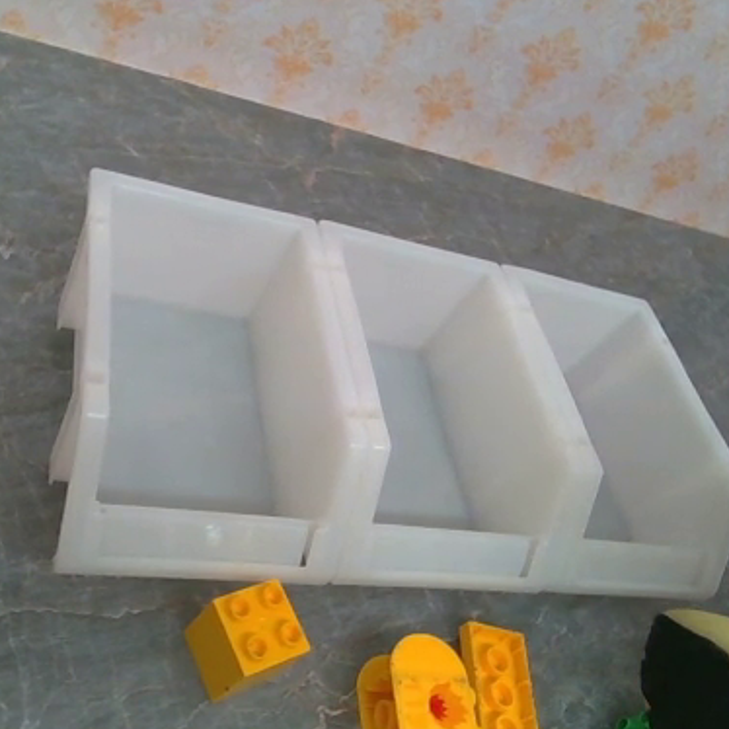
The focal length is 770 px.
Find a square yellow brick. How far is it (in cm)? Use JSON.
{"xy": [248, 636], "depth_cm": 29.7}
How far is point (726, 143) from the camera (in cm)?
75.5
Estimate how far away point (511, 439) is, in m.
0.41
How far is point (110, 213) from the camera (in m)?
0.35
